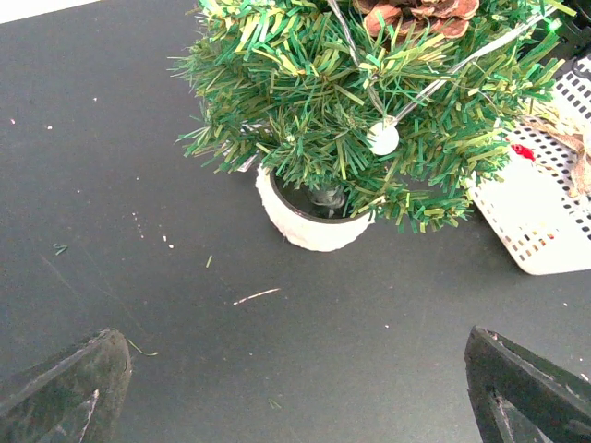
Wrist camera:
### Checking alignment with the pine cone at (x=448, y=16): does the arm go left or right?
right

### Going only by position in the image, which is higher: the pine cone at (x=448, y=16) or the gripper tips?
the pine cone at (x=448, y=16)

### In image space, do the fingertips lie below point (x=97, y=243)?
yes

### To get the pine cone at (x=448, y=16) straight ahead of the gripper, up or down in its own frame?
up

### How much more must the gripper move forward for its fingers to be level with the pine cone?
7.8 cm

